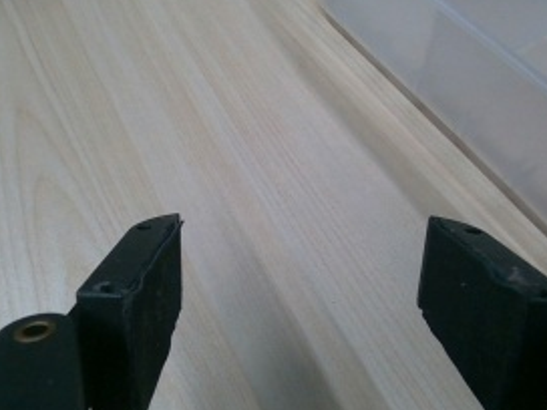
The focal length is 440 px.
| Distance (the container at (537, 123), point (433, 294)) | 6.9 cm. |
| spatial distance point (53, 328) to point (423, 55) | 14.7 cm. |
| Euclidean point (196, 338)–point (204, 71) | 11.9 cm. |
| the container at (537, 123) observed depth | 12.8 cm. |
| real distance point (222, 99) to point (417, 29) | 8.1 cm. |
